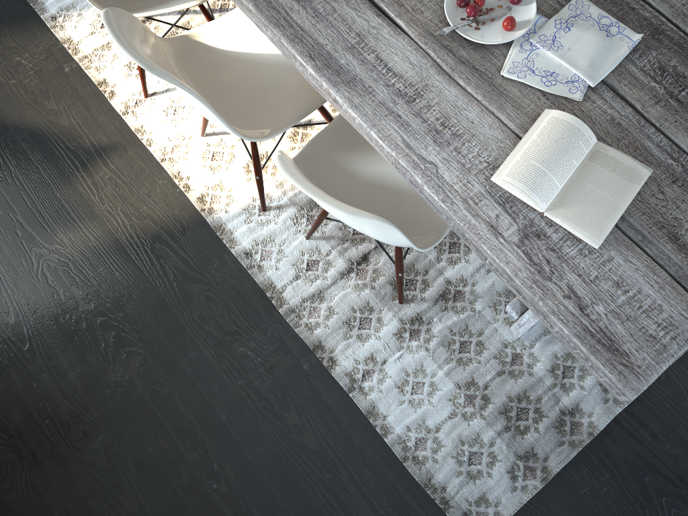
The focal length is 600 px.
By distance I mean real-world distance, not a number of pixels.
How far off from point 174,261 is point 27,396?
628 mm

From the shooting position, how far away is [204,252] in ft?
6.72

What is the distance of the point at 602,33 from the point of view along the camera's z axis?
131 centimetres

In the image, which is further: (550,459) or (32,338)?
(32,338)

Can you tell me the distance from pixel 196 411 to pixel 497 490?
95 cm

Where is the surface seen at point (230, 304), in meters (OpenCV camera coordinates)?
(-0.38, 0.16, 1.98)

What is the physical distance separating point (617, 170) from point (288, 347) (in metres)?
1.13

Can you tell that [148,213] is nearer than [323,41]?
No

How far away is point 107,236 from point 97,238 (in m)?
0.03

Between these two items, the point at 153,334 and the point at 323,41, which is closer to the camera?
the point at 323,41

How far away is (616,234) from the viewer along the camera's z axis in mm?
1175

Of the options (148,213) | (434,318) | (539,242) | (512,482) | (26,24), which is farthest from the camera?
(26,24)

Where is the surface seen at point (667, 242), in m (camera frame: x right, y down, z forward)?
(0.63, -0.03, 1.17)

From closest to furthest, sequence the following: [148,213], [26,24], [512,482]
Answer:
[512,482] < [148,213] < [26,24]

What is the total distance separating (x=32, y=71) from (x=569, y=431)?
7.64 ft

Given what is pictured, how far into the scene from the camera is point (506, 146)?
4.09 feet

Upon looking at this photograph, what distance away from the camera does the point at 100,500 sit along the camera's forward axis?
1.81m

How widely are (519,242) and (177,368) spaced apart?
1219mm

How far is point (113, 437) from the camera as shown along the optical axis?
73.4 inches

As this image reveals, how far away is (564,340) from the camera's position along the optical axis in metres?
1.16

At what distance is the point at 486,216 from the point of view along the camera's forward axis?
1.20 metres

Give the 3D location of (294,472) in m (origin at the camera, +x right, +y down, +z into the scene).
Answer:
(-0.15, 0.65, 1.81)

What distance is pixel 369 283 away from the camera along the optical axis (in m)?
1.97
